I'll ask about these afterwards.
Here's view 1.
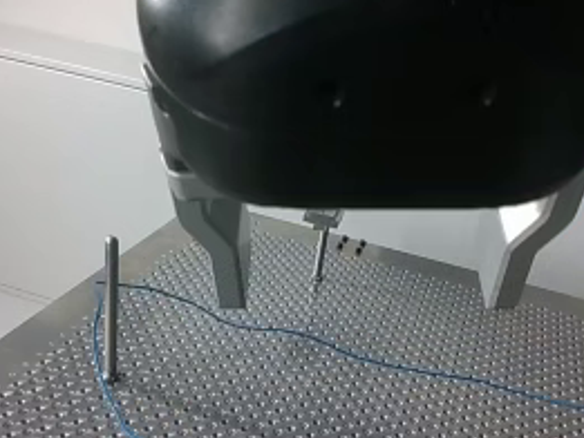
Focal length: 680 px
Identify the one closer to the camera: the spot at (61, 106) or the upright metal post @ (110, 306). upright metal post @ (110, 306)
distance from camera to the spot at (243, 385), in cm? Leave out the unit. 69.8
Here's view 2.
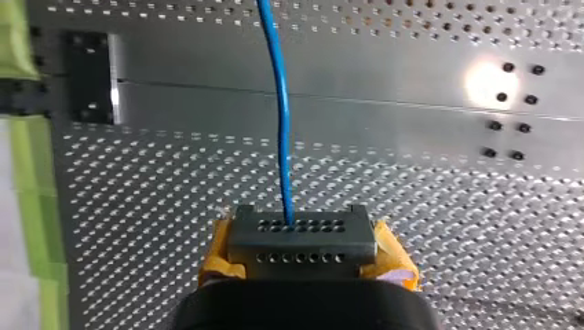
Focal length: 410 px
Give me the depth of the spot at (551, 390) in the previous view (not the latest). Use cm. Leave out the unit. 76.2
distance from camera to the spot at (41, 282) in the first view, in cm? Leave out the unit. 195.6
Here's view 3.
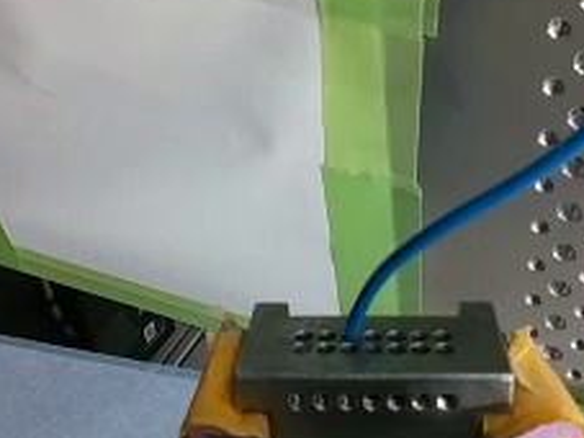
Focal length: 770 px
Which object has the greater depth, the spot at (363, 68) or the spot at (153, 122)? spot at (153, 122)
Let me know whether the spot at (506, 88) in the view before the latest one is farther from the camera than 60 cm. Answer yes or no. No
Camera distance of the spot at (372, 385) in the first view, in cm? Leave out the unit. 72.6
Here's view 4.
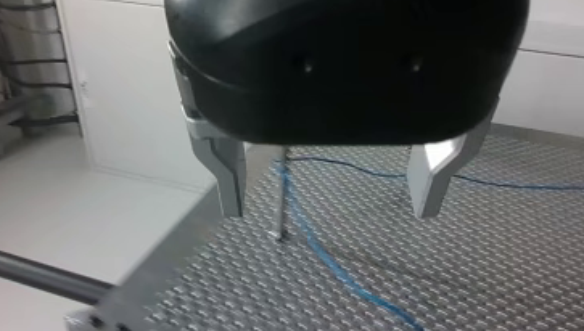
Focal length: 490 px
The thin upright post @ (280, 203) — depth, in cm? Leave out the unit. 57.8
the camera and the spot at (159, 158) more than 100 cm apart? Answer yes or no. Yes
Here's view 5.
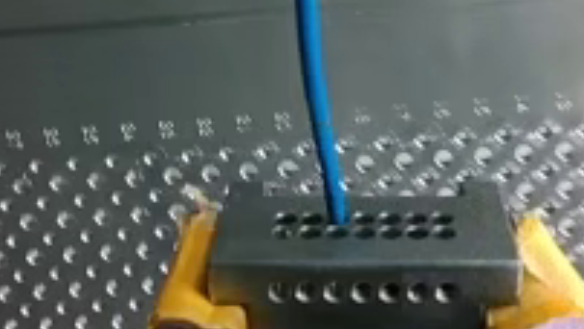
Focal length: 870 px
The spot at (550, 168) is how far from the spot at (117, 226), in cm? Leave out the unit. 22.7
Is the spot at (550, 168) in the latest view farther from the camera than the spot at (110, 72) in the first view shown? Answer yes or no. No
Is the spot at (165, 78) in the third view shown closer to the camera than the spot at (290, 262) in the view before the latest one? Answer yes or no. Yes
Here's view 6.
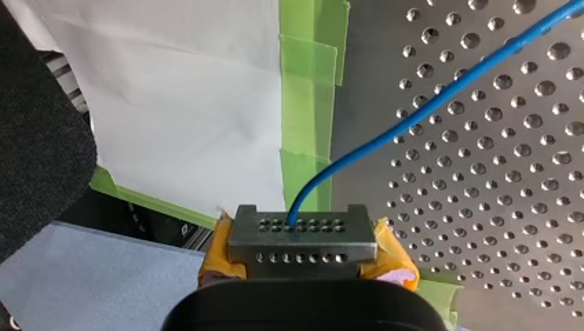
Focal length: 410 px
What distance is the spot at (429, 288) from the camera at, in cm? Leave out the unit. 34.8
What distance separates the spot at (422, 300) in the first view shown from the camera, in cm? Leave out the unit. 91.6
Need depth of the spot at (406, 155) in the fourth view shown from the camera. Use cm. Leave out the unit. 80.9
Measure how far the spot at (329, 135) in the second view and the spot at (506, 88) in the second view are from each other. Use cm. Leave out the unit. 18.8
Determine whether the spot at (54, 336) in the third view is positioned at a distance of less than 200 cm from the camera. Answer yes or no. Yes
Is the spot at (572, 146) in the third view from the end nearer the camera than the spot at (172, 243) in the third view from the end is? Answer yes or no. No
